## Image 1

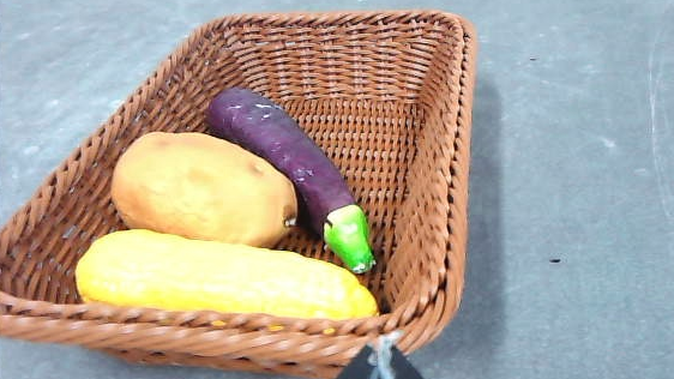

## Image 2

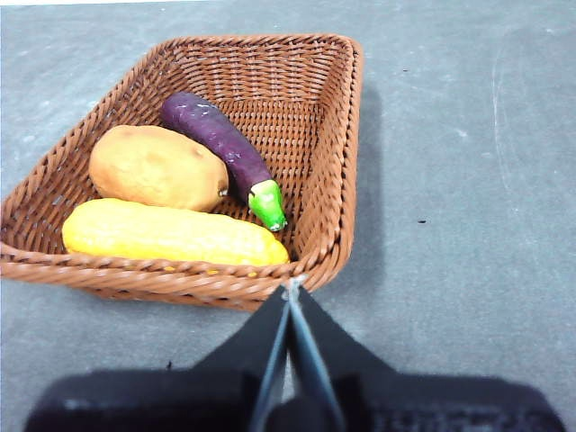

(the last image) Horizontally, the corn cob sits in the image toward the left.
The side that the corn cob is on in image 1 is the left.
